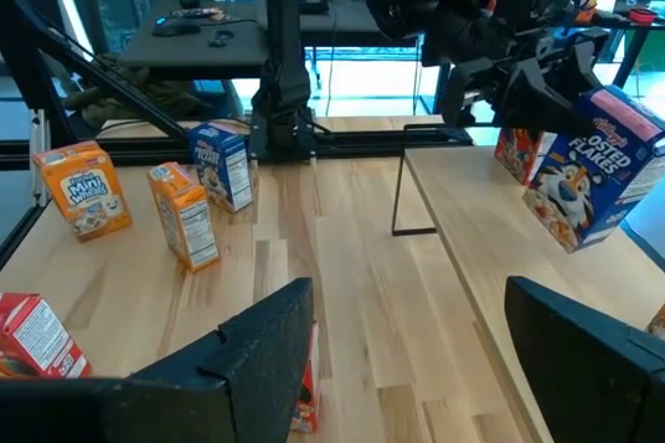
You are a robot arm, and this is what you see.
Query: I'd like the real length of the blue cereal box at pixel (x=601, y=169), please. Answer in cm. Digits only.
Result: 12.4
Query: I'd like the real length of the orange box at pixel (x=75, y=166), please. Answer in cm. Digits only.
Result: 12.7
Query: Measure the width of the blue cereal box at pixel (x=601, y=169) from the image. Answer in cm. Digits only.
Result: 8.0
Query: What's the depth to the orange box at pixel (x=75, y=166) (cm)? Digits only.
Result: 50.7
